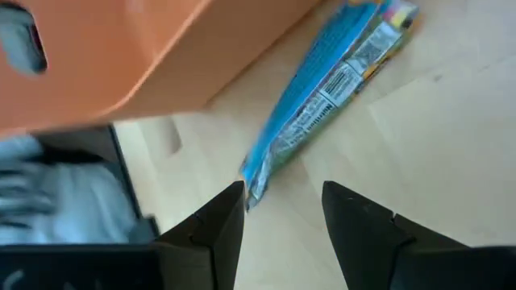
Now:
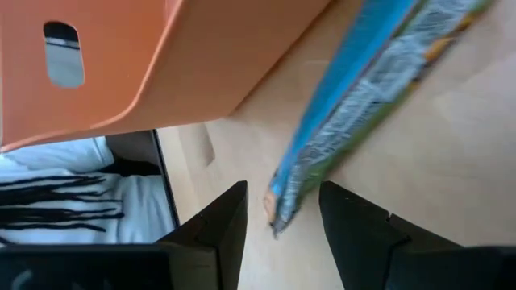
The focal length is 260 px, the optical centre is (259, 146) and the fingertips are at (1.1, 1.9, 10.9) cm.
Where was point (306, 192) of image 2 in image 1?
[273, 175]
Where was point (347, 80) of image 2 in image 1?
[309, 88]
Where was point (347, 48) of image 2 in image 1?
[309, 63]
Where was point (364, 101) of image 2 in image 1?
[321, 105]
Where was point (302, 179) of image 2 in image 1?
[271, 165]
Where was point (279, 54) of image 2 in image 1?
[252, 57]
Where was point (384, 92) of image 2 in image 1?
[334, 99]
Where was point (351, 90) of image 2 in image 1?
[311, 97]
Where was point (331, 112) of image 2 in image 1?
[298, 112]
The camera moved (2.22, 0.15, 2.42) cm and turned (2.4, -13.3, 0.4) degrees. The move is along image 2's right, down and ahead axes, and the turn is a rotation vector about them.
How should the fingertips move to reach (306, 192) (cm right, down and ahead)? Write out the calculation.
In image 1: (273, 175)
Lens distortion: small
Corrected for the turn = (273, 175) rotated by (-2.4, 13.3, -0.4) degrees = (336, 187)
Parallax in x = 336 − 306 = 30 px
Pixels from centre = 336 − 259 = 77 px
Depth = (focal length × move right − pixels from centre × move ahead) ÷ parallax = (260 × 2.22 − 77 × 2.42) ÷ 30 = (577.2 − 186.34) ÷ 30 = 390.86 ÷ 30 = 13.0 cm
Right of the camera = (x − centre x) × depth ÷ focal length = (306 − 259) × 13.0 ÷ 260 = 2.4 cm
Down from the camera = (y − centre y) × depth ÷ focal length = (192 − 146) × 13.0 ÷ 260 = 2.3 cm
From the fingertips = (right, down, depth) − fingertips = (2.4, 2.3, 13.0) − (1.1, 1.9, 10.9) = (1.3, 0.4, 2.1) cm
Between the fingers? no
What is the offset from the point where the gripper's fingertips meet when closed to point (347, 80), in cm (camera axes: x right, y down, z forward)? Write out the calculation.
In image 1: (309, 88)
Lens distortion: small
Corrected for the turn = (309, 88) rotated by (-2.4, 13.3, -0.4) degrees = (375, 95)
Parallax in x = 375 − 347 = 28 px
Pixels from centre = 375 − 259 = 116 px
Depth = (focal length × move right − pixels from centre × move ahead) ÷ parallax = (260 × 2.22 − 116 × 2.42) ÷ 28 = (577.2 − 280.72) ÷ 28 = 296.48 ÷ 28 = 10.6 cm
Right of the camera = (x − centre x) × depth ÷ focal length = (347 − 259) × 10.6 ÷ 260 = 3.6 cm
Down from the camera = (y − centre y) × depth ÷ focal length = (80 − 146) × 10.6 ÷ 260 = -2.7 cm
From the fingertips = (right, down, depth) − fingertips = (3.6, -2.7, 10.6) − (1.1, 1.9, 10.9) = (2.5, -4.6, -0.3) cm
Between the fingers? no
